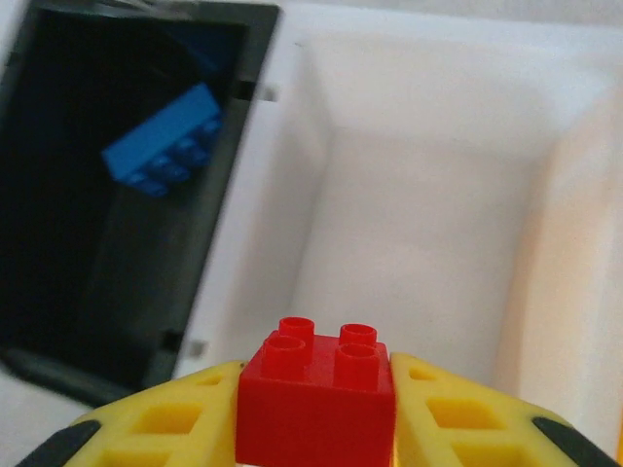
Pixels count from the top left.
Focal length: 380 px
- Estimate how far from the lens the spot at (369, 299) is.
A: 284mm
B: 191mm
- B
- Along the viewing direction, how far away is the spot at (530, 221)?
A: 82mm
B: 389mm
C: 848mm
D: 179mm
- D
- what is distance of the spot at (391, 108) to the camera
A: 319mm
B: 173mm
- B
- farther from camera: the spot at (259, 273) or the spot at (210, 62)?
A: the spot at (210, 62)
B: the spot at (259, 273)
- A
